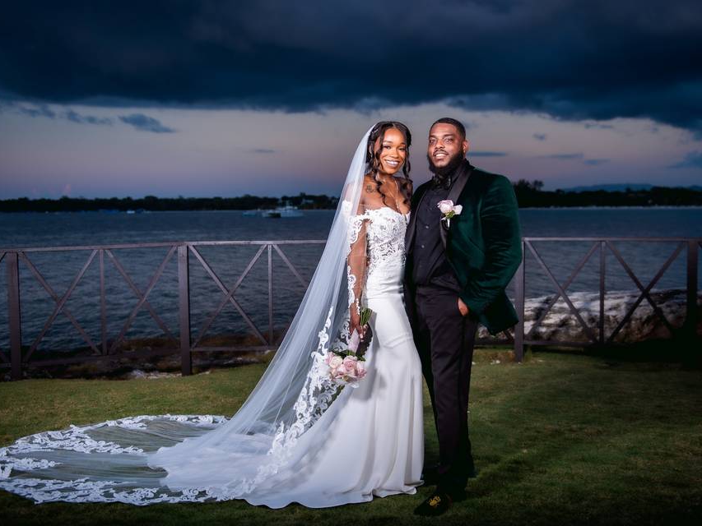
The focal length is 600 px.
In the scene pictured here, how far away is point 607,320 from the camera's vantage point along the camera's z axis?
28.9ft

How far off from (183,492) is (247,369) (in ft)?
11.9

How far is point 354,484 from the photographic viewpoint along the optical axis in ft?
10.7

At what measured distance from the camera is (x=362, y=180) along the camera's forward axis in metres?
3.46

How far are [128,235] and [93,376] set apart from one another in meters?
59.6

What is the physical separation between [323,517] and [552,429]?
2230mm

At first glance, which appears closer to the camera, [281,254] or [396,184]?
[396,184]

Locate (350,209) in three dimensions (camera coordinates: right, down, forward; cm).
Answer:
(0, -31, 342)

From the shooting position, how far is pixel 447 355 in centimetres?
322

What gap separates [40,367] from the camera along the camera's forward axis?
9.93 metres

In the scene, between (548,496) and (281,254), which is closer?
(548,496)

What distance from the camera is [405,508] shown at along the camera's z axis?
3.12 metres

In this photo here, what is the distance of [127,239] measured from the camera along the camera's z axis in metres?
57.9

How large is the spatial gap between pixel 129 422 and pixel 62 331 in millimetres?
14805

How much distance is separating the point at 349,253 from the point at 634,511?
1992mm

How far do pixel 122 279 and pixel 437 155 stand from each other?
31.9 m

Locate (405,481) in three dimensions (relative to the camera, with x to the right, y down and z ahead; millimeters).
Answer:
(304, 1224, 3356)

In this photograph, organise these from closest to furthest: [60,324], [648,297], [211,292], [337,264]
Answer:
[337,264] → [648,297] → [60,324] → [211,292]

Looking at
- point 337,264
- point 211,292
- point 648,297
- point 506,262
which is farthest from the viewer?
point 211,292

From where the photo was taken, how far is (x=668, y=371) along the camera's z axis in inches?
258

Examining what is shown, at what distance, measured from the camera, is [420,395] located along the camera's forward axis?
11.1 ft

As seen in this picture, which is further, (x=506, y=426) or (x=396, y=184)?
(x=506, y=426)

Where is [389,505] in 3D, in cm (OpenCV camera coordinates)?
(20, 128, 314)
